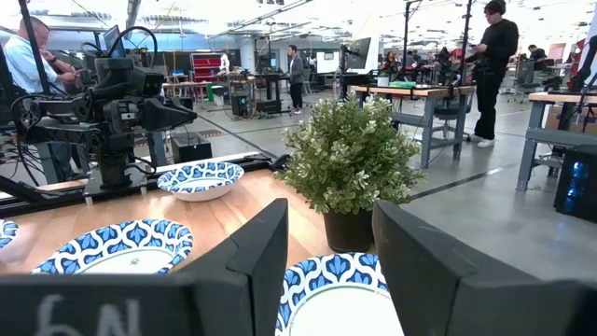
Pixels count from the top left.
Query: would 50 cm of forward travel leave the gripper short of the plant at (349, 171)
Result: Nope
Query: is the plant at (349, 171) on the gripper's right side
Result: Yep
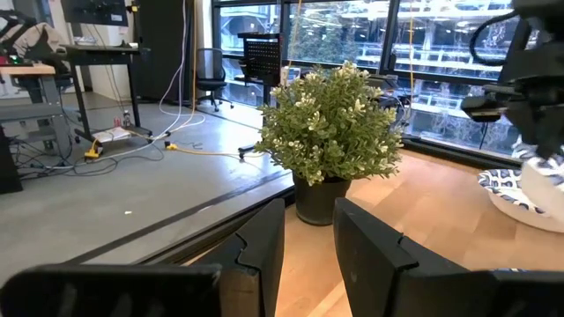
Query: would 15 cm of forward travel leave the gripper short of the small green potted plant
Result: Yep
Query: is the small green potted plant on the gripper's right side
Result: Yep
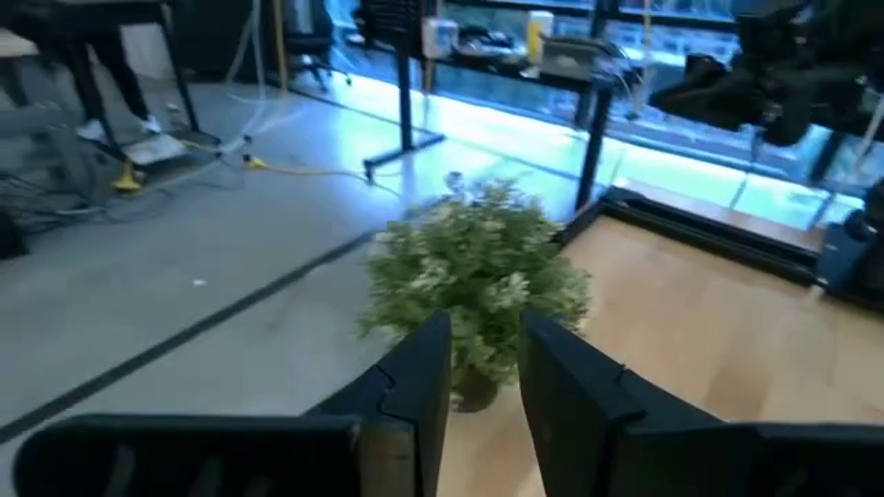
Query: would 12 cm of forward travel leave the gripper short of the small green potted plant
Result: Yep
